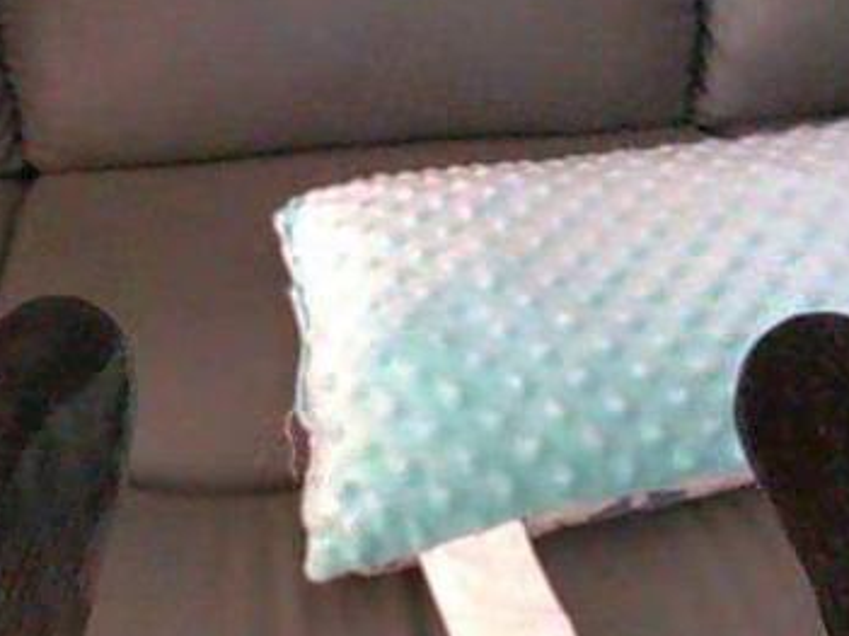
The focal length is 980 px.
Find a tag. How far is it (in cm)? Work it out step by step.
Position in the image: (506, 622)
Endpoints: (449, 634), (551, 590)
Size in pixels = √((551 - 449)² + (634 - 590)²) = 111 px
Real size ≈ 4.6 cm
Distance = focal length × real size / size in pixels = 980 × 4.6 / 111 = 40.6 cm
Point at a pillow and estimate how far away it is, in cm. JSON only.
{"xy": [528, 332], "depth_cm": 43.3}
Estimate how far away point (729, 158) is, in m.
0.53
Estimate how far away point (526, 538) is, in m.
0.42
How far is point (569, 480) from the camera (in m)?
0.42
